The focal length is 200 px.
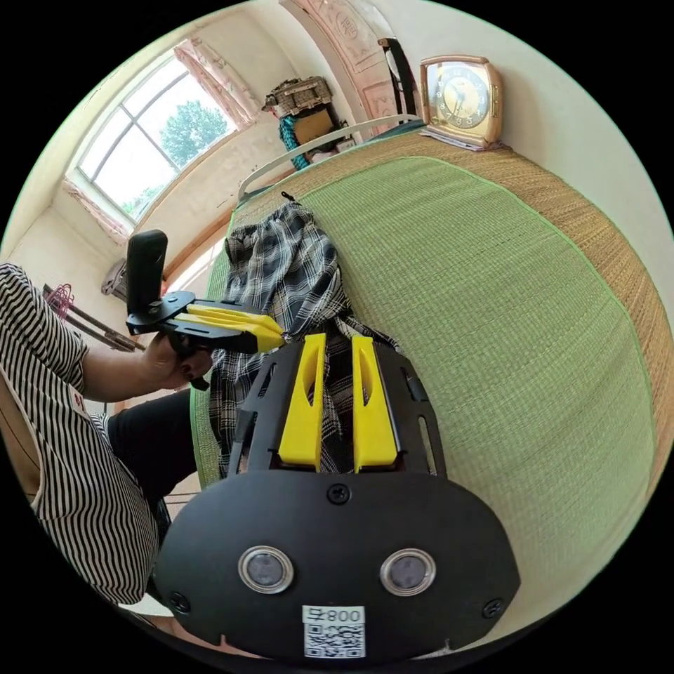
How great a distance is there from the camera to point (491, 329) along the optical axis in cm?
17.5

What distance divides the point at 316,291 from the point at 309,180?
51.1 centimetres

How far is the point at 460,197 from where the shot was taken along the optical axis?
258 millimetres

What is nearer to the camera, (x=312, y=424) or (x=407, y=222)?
(x=312, y=424)

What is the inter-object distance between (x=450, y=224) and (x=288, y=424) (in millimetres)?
339

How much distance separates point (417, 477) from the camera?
0.156 ft

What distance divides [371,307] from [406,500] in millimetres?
218

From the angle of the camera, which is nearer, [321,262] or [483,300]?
[483,300]

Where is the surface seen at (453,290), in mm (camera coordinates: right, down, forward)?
(136, -63, 208)

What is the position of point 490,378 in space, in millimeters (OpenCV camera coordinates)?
(148, 35, 159)

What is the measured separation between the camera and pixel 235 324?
171 millimetres

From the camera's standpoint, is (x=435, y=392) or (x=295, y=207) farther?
(x=295, y=207)

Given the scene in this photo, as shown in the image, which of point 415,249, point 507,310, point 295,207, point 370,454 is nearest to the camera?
point 370,454

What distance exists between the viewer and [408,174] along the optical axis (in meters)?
0.33

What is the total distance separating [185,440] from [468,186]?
2.281ft

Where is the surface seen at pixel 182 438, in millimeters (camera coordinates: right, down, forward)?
(-271, 162, 248)

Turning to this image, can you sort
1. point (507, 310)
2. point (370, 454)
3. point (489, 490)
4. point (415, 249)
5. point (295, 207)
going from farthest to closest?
point (295, 207)
point (415, 249)
point (507, 310)
point (489, 490)
point (370, 454)

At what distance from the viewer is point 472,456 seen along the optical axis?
5.45 inches

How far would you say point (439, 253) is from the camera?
23.5 cm

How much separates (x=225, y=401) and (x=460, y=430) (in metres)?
0.28

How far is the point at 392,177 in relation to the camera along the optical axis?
349 millimetres

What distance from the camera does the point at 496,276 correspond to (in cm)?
19.1

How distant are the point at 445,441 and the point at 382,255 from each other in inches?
9.79
